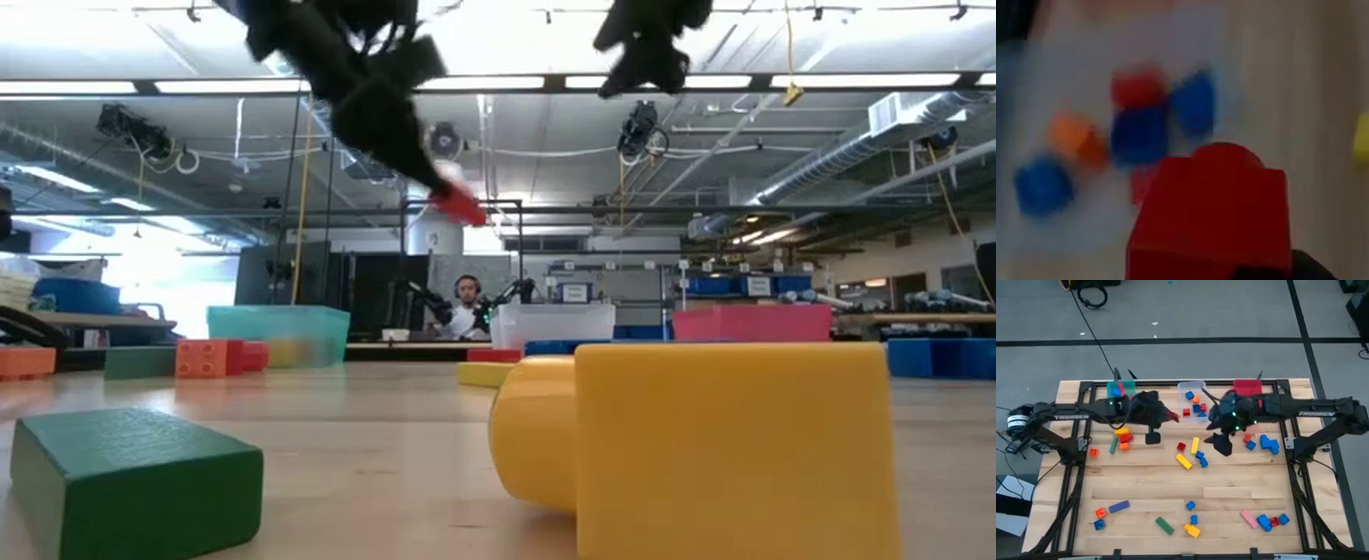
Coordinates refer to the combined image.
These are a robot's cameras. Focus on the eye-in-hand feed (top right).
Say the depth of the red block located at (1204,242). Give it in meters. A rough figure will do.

0.09 meters

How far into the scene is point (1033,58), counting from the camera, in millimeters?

341 millimeters

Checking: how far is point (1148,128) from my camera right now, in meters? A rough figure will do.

0.31 meters

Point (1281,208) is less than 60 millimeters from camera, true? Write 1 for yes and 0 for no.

0

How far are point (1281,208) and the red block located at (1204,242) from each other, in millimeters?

21 millimeters

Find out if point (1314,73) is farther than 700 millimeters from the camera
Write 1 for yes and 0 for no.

0

